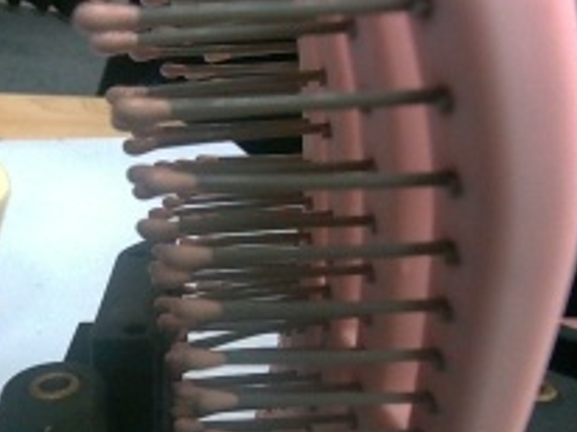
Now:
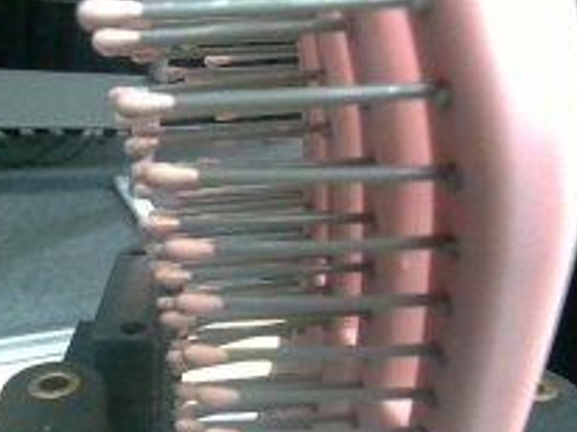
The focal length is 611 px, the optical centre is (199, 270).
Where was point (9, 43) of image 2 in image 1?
out of view
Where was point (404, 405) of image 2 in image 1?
moved
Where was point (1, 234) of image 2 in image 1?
out of view
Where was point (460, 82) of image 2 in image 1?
on the gripper
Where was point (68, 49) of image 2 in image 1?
out of view
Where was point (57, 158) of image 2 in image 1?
out of view
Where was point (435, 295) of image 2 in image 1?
on the gripper
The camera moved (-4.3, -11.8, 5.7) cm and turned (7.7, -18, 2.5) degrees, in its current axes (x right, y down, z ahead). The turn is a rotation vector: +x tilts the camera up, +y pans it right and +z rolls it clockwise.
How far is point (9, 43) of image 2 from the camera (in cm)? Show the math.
In image 1: out of view, so can't triangulate
Depth by eye ≈ 161.6 cm
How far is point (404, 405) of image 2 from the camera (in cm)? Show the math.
In image 1: it moved, so can't triangulate
Depth by eye ≈ 6.6 cm
